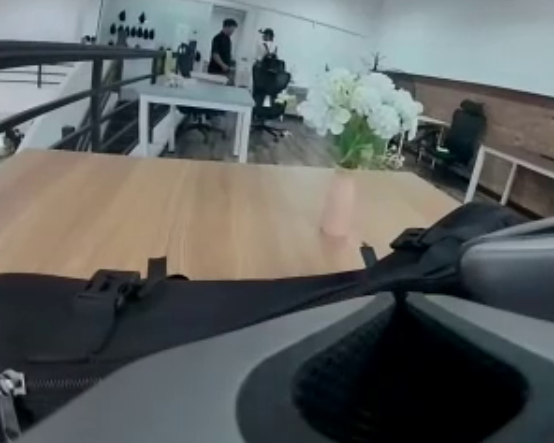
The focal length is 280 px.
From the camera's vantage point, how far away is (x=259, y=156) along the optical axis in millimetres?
3329

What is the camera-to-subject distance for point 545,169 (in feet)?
5.114

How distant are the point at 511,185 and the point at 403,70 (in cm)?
282.3

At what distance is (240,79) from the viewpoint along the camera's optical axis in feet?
16.930

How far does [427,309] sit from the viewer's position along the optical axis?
0.092 m

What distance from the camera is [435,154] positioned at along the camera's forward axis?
3061 millimetres

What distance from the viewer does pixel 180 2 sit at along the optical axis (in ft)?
14.775

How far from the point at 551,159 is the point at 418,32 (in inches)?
121.18

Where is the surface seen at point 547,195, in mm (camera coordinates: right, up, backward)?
(2630, 134, -1947)

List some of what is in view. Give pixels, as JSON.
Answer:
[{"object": "bag", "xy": [75, 328]}]

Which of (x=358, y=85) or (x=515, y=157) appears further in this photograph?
(x=515, y=157)

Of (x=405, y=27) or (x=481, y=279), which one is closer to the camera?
(x=481, y=279)

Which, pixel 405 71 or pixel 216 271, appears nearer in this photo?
pixel 216 271

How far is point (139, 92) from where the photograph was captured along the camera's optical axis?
1.849m

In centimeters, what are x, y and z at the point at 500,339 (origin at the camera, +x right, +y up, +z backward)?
(5.8, -3.7, -6.2)

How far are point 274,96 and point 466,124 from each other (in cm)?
260.2

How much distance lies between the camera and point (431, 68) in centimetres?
332.1

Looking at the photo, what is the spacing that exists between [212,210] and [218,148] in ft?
9.492
